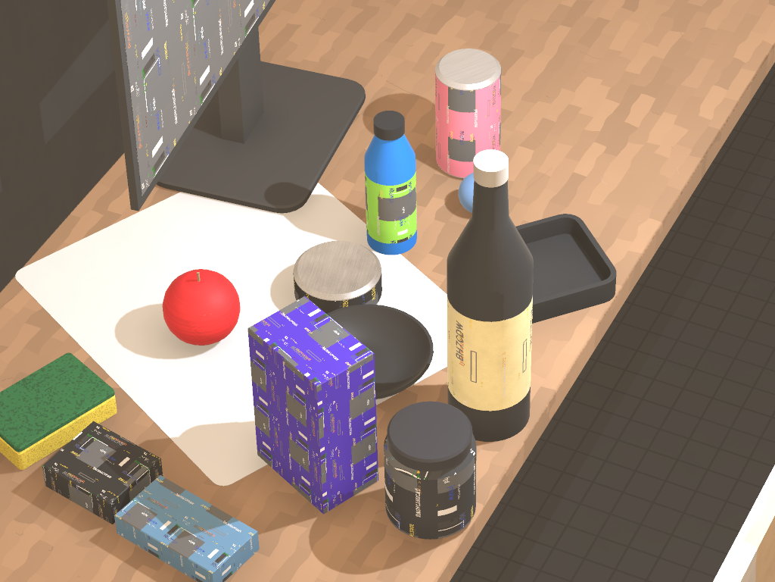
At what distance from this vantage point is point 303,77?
275.2cm

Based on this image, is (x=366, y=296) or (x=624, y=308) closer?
(x=366, y=296)

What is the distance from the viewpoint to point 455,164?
8.610 feet

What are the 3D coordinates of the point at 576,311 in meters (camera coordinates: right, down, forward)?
(0.182, 0.020, 2.489)

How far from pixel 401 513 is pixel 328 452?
0.084m

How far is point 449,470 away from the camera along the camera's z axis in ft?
7.286

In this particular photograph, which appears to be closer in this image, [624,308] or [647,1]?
[647,1]

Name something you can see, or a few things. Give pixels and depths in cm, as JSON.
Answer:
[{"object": "bottle", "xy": [390, 186], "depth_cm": 249.5}, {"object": "sponge", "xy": [51, 409], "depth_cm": 236.3}]

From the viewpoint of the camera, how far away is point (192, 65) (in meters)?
2.450

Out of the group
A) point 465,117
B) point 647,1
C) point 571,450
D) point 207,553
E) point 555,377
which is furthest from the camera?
point 571,450

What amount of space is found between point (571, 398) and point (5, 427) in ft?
4.825

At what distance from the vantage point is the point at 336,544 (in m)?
2.275

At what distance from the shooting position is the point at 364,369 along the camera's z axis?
2225mm

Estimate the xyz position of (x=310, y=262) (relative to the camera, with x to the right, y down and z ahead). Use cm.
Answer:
(-7.4, -2.7, 249.6)

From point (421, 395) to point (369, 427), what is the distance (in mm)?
144

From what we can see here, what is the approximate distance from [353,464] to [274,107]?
555 millimetres

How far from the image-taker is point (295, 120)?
8.854 feet

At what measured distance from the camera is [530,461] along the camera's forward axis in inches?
141.53
